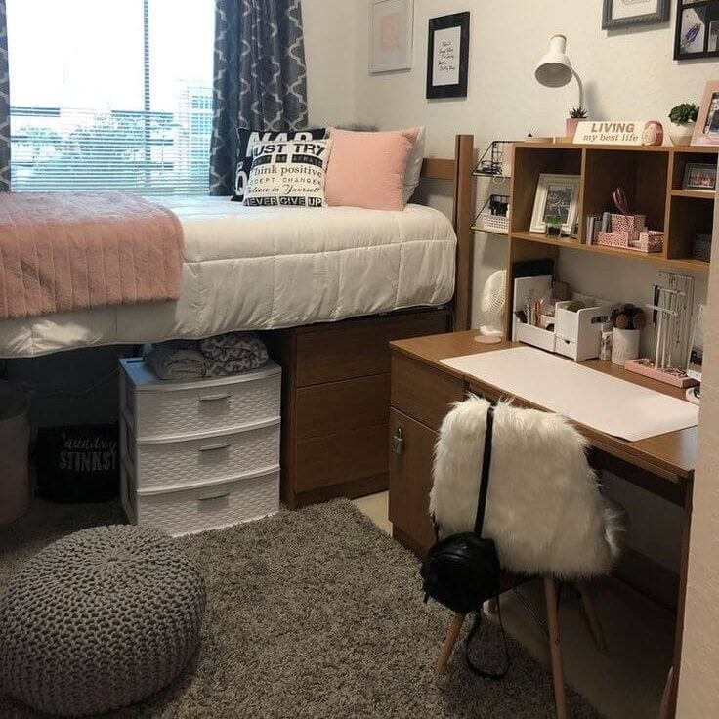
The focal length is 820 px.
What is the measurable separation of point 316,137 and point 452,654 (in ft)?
6.49

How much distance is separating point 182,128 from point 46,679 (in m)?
2.42

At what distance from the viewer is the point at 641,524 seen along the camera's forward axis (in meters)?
2.46

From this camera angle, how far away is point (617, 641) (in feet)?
7.25

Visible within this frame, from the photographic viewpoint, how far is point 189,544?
267cm

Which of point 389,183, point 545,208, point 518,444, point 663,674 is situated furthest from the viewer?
point 389,183

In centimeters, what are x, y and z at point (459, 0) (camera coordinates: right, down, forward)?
(37, -131, 300)

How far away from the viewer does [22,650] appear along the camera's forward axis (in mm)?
1792

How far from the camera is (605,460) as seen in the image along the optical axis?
6.55 ft

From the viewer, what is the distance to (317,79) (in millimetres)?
3682

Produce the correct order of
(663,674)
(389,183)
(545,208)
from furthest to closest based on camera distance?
(389,183)
(545,208)
(663,674)

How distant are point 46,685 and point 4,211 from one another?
1.36 m

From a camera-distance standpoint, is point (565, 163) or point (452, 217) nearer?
point (565, 163)

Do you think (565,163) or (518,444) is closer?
(518,444)

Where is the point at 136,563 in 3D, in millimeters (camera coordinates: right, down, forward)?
(-541, 493, 1984)

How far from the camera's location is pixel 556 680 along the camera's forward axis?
1.84 m

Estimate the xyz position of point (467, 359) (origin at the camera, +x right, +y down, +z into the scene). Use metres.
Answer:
(0.31, 0.00, 2.38)

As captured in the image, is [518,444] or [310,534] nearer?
[518,444]

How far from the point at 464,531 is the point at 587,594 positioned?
51 centimetres

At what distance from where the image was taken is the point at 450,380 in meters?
2.32

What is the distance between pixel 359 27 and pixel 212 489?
7.18ft

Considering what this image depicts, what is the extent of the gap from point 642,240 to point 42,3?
246cm

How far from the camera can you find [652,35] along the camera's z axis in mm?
2250
